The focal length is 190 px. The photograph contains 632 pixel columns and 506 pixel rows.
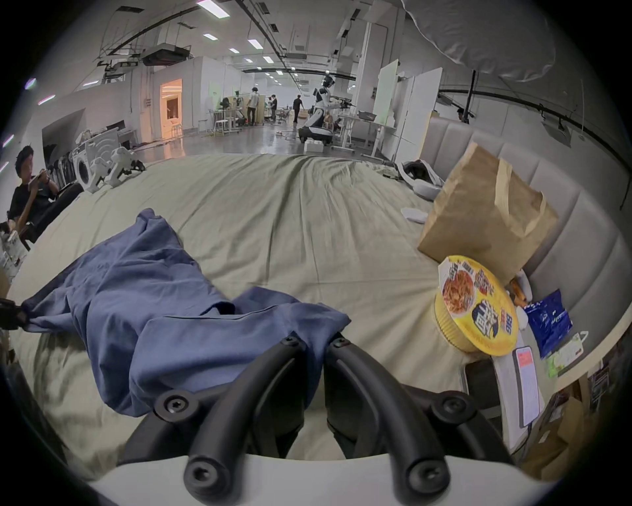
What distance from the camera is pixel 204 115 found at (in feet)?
14.394

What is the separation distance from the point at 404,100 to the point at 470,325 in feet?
12.585

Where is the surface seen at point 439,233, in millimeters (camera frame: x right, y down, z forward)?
(238, -39, 309)

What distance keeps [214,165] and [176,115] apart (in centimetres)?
726.4

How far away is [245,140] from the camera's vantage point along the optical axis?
3.585 metres

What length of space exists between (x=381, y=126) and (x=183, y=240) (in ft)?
12.989

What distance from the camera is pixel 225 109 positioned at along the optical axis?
4.046 metres

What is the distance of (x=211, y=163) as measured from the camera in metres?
0.647

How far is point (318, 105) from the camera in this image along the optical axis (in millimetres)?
3061

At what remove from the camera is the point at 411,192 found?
2.040ft

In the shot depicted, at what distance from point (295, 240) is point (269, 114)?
6.851 meters

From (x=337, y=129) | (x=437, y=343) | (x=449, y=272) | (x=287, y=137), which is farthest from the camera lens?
(x=337, y=129)

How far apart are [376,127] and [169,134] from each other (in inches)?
257.80

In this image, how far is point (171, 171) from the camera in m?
0.574

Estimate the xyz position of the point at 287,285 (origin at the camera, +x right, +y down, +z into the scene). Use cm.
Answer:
(-4.0, 4.5, 26.2)

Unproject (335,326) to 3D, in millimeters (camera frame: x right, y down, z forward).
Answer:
(11, 42, 103)

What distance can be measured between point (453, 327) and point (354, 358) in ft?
0.721

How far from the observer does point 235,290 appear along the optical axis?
24.2 centimetres

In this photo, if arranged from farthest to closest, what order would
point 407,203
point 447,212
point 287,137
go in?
point 287,137, point 407,203, point 447,212

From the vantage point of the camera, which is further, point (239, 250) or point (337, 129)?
point (337, 129)

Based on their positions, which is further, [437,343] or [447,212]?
[447,212]

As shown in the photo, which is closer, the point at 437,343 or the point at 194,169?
the point at 437,343

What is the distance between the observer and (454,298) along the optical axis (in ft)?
0.678
